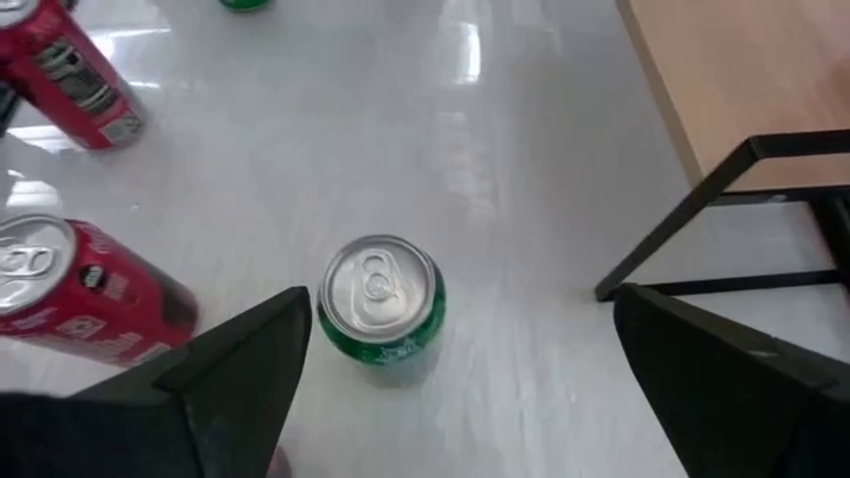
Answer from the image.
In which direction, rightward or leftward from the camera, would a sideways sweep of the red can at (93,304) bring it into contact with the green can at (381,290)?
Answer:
rightward
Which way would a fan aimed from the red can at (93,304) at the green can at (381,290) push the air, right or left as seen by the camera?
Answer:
right
